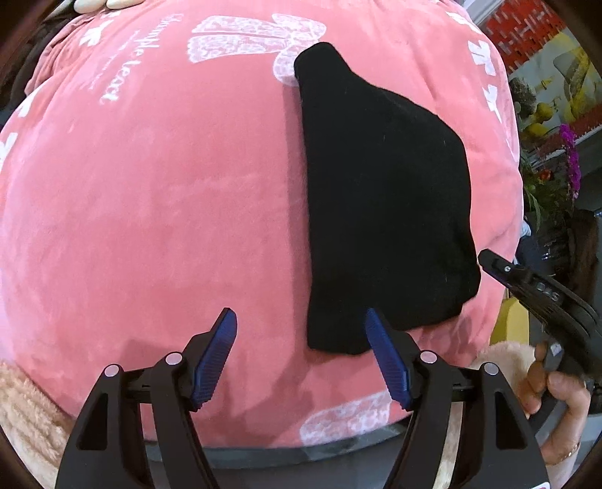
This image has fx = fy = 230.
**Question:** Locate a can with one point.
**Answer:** Not in the image.

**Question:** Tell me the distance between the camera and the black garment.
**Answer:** Around 20.3 cm.

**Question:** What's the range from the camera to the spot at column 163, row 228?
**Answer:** Around 15.5 cm.

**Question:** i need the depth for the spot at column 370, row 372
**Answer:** Around 20.1 cm.

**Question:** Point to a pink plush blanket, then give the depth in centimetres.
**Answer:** column 151, row 207, 15.4 cm

